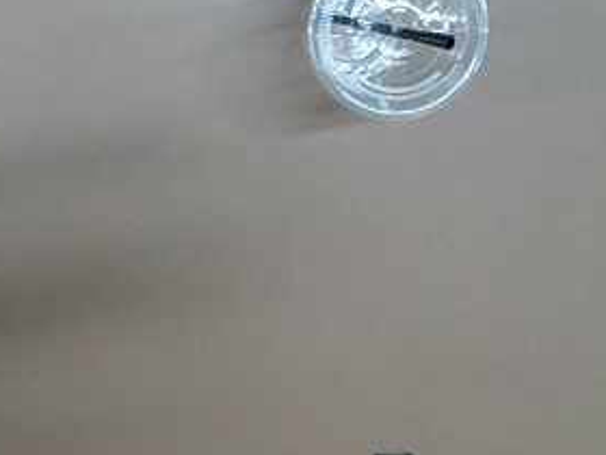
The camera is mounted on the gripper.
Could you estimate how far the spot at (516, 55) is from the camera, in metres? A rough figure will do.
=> Around 0.62 m.
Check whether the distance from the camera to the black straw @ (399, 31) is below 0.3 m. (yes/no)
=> No
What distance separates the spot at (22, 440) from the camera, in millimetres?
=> Roughly 645 mm.
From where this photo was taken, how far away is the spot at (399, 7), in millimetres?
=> About 463 mm.
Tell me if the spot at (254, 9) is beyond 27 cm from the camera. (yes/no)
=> Yes
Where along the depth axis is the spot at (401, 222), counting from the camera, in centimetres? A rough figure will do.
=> 64 cm, roughly.
